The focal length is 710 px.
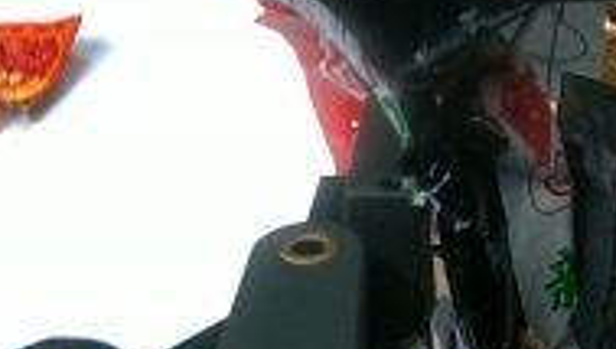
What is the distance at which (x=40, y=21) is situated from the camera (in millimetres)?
582

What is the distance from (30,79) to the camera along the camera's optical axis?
0.500 metres

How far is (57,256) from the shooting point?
1.299ft

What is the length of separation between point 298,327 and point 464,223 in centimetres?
2.7

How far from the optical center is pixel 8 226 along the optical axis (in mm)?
420

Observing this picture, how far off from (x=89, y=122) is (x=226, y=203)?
0.130 meters

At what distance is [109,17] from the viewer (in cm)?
56.8

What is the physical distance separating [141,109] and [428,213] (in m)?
0.417

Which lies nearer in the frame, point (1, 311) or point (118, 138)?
point (1, 311)

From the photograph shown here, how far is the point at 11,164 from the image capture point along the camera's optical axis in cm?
45.8

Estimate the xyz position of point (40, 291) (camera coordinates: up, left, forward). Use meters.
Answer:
(-0.056, 0.128, 0.380)

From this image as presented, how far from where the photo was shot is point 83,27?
563 millimetres

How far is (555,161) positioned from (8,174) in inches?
16.64

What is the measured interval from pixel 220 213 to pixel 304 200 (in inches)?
1.79

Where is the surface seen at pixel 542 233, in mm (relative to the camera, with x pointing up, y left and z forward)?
(-7, -28, 82)

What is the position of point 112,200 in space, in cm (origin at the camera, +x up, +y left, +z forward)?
(-1.3, 10.6, 41.8)

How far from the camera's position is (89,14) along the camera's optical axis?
1.900 feet

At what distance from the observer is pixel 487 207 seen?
0.268 ft
